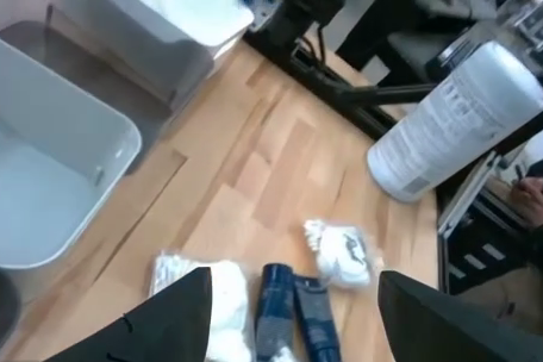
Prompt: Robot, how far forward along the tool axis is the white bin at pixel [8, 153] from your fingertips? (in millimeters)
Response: Around 205 millimeters forward.

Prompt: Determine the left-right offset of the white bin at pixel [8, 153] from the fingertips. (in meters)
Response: Approximately 0.212 meters left.

